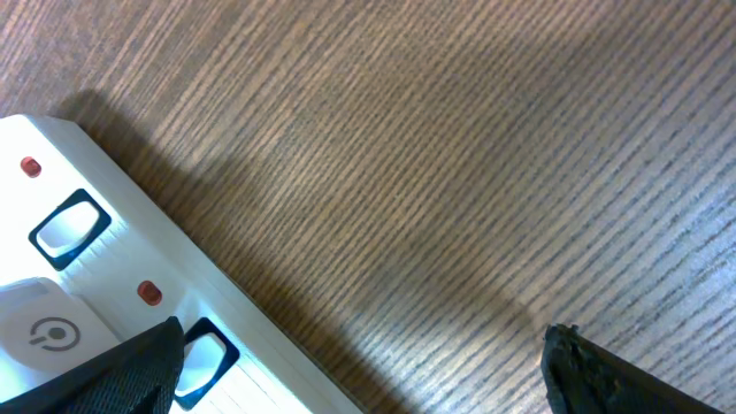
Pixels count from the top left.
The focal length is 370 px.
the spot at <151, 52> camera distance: 12 cm
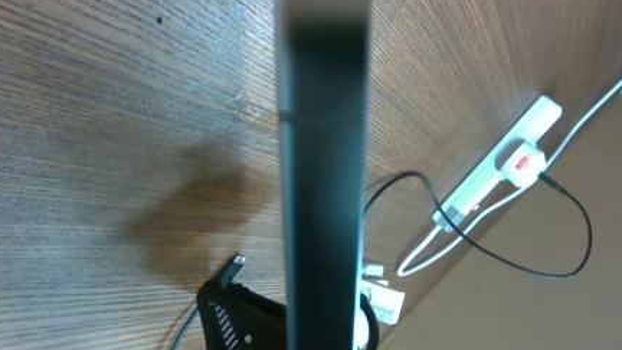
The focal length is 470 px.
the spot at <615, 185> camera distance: 86 cm
